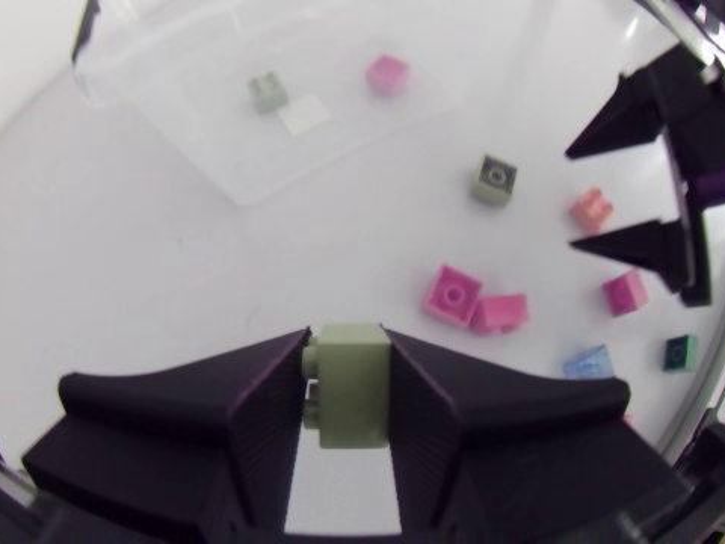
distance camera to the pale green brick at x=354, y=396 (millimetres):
93
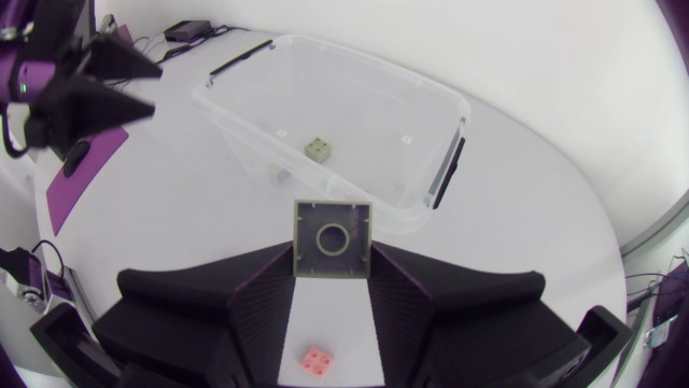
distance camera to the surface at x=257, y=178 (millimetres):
381
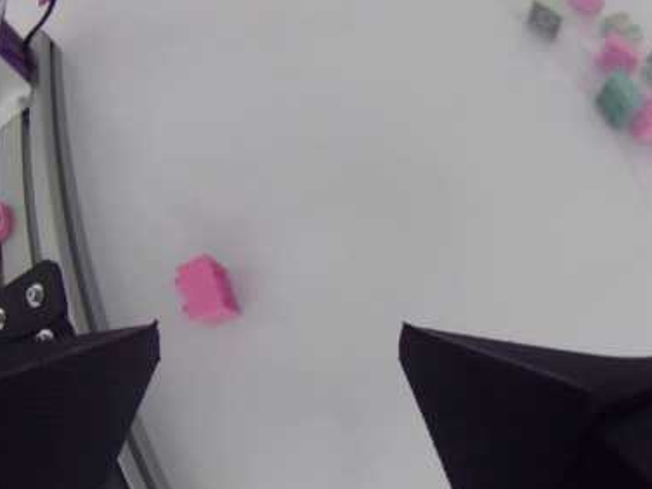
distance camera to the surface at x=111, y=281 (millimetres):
236
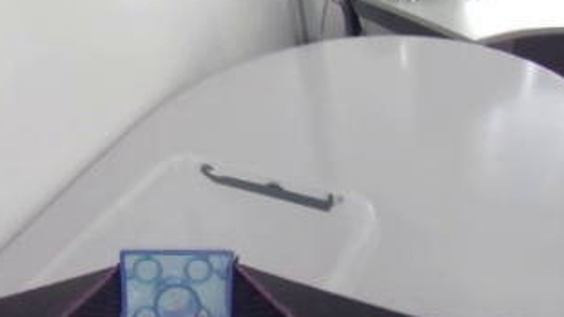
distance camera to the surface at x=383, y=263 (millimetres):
444
